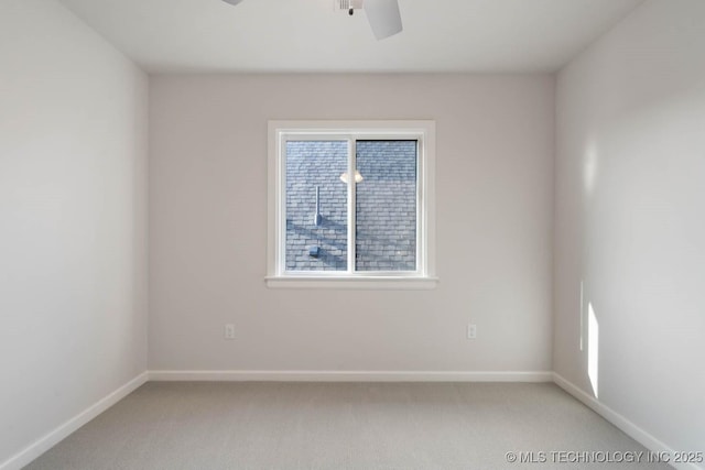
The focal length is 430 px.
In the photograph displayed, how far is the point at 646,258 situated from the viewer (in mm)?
2414

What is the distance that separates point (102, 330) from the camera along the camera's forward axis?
290 centimetres

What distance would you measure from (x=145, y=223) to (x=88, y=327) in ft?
3.29

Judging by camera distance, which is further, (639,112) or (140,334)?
(140,334)

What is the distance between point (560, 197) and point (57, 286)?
3.53 metres

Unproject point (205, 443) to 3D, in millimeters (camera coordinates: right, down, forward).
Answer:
(-844, 1195, 2443)

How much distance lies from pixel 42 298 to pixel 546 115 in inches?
147

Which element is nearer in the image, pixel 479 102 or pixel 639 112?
pixel 639 112

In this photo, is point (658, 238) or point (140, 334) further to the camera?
point (140, 334)

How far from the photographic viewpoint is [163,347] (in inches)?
138

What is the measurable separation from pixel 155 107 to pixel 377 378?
2864mm

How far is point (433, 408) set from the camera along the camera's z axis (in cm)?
294

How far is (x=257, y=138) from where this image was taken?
11.5 feet

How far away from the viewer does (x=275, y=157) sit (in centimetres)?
352

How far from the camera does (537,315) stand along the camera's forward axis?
3.49 m

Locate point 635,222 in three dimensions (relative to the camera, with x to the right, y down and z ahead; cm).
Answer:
(167, -7, 251)

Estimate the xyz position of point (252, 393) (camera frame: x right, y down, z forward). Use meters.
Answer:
(-0.75, 1.19, 3.20)

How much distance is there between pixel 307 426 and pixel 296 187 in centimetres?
189

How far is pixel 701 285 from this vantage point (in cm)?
204

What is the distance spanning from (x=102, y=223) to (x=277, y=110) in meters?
1.56

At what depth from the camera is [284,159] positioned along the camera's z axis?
3619 millimetres
